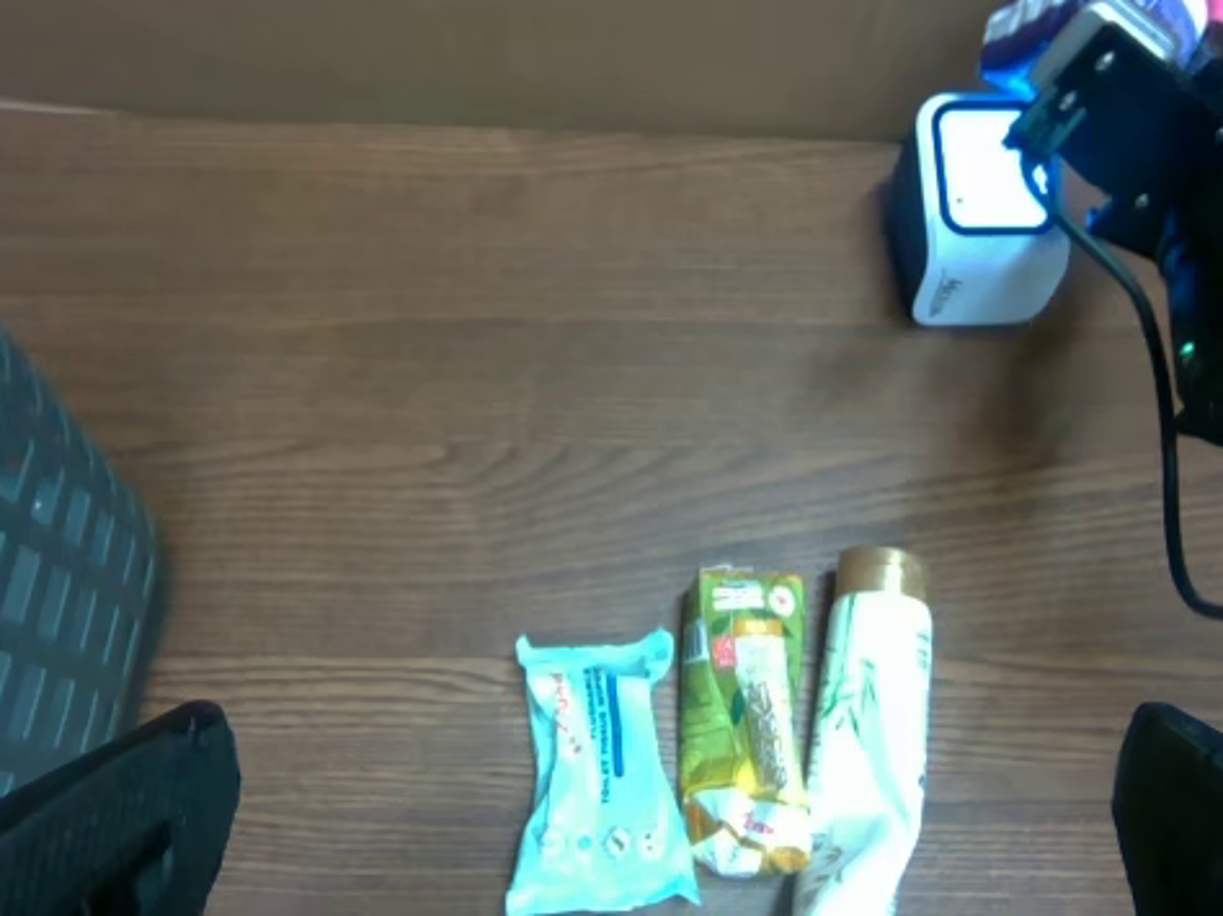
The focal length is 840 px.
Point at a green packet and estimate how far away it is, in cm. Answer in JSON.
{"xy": [746, 610], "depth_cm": 39.8}
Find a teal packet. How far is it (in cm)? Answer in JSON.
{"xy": [602, 863], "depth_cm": 36.6}
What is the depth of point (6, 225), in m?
0.52
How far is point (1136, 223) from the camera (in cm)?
37.1
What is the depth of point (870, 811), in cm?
36.7
